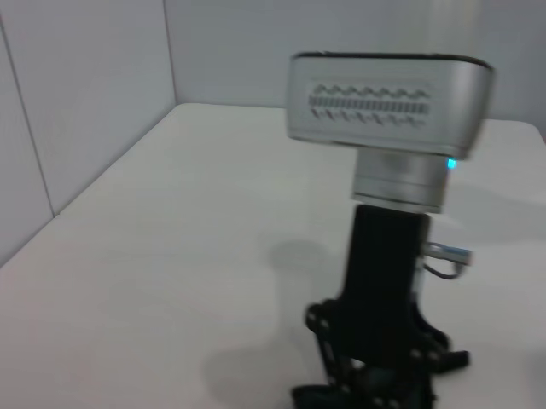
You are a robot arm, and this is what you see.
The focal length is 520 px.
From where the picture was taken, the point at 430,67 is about 26.7 centimetres away.
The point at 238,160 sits 74.2 centimetres from the camera.
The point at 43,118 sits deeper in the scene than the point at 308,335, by 13.1 centimetres.
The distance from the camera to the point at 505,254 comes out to 54.5 centimetres.
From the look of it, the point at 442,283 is 50.7 centimetres from the camera.
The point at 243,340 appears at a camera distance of 44.6 centimetres.
